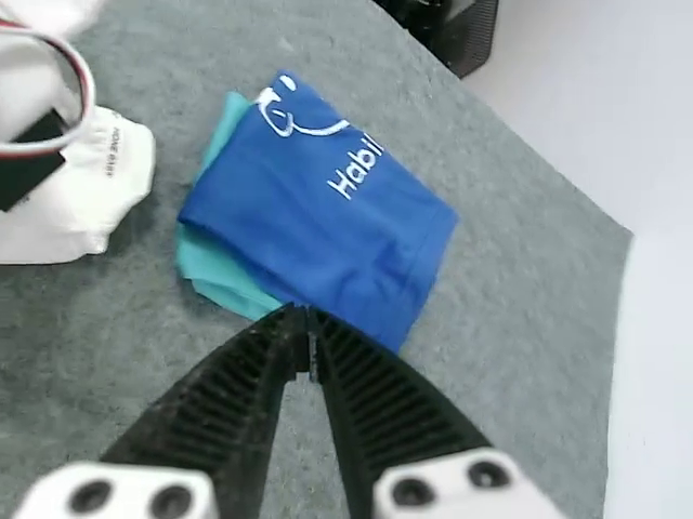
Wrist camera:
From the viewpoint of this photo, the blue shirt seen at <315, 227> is 12.9in away.
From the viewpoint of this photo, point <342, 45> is 16.6in away.
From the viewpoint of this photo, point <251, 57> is 14.6in away.
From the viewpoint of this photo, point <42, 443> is 9.9in away.
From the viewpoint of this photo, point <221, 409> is 3.7in away.
